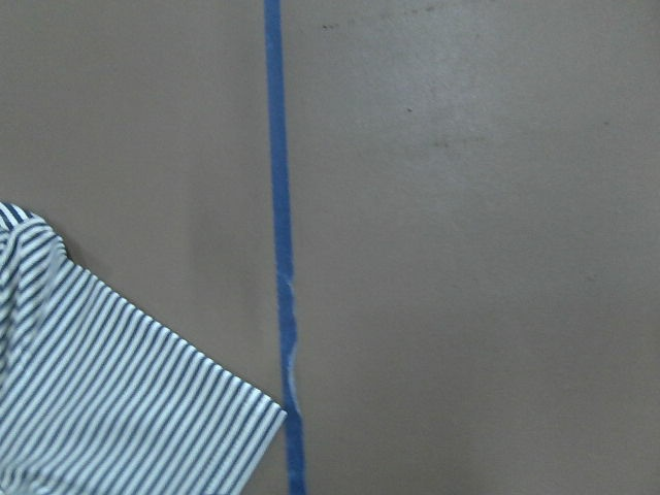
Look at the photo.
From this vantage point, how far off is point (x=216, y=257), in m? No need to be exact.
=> I'd say 0.27 m.
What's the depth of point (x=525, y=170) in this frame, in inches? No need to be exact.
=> It's about 10 in away.
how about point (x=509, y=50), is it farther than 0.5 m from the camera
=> No.
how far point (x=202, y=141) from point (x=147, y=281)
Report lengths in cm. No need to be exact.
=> Roughly 9 cm.
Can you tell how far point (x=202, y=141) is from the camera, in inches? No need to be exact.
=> 11 in, roughly.
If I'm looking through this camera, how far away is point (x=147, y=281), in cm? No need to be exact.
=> The depth is 28 cm.
